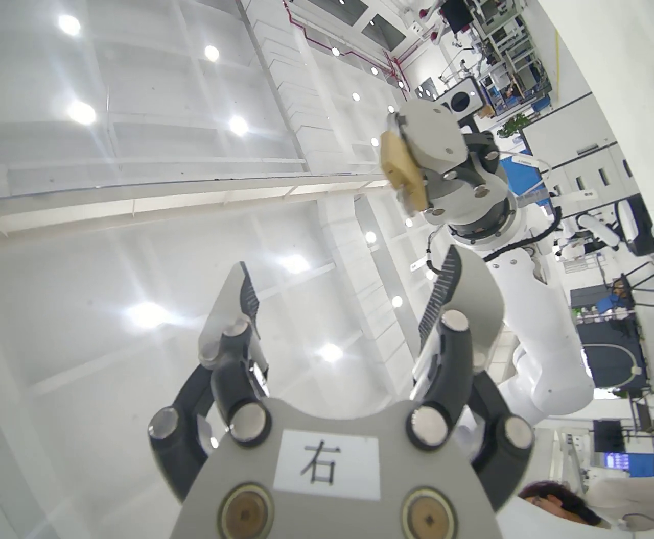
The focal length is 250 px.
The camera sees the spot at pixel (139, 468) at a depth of 1.83 metres.
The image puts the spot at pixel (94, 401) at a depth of 1.77 metres.
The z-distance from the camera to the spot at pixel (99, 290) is 1.99 metres.
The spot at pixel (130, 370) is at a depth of 1.98 metres.
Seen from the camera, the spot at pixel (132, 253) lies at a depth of 2.23 metres.
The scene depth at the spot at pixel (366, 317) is 3.73 metres.
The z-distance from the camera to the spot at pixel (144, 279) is 2.23 metres.
